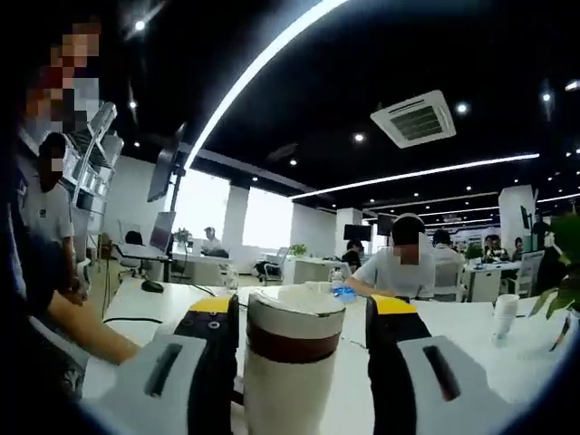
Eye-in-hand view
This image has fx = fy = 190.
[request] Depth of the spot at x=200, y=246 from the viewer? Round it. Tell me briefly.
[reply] Measured from the camera, the spot at x=200, y=246 is 215 cm away.
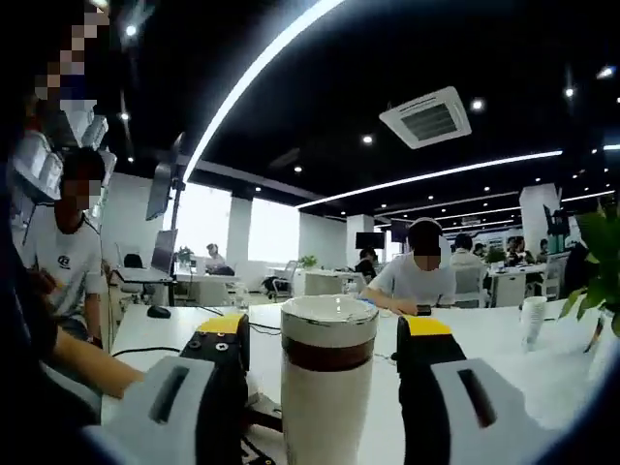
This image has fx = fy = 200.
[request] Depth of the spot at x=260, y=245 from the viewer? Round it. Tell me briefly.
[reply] Measured from the camera, the spot at x=260, y=245 is 487 cm away.
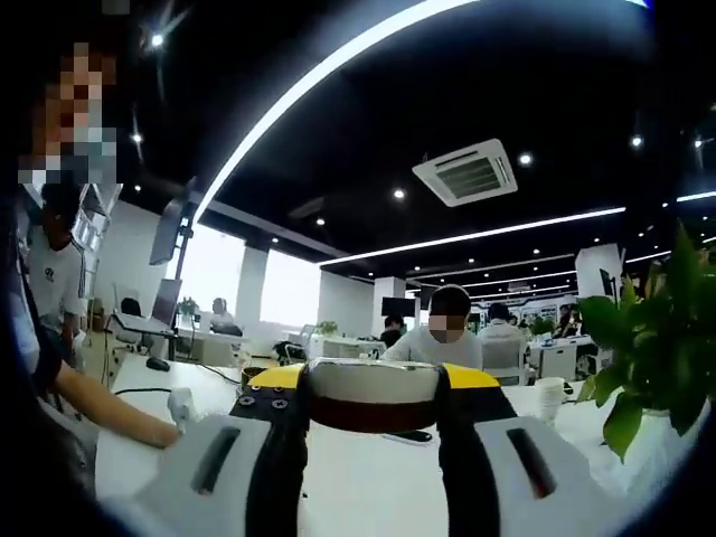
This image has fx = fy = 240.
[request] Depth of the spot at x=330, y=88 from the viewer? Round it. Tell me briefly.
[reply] Measured from the camera, the spot at x=330, y=88 is 172 cm away.
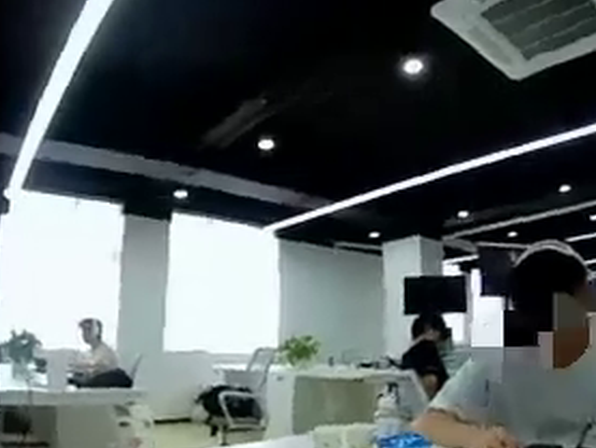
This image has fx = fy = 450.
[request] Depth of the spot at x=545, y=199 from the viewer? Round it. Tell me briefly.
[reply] Measured from the camera, the spot at x=545, y=199 is 480 cm away.
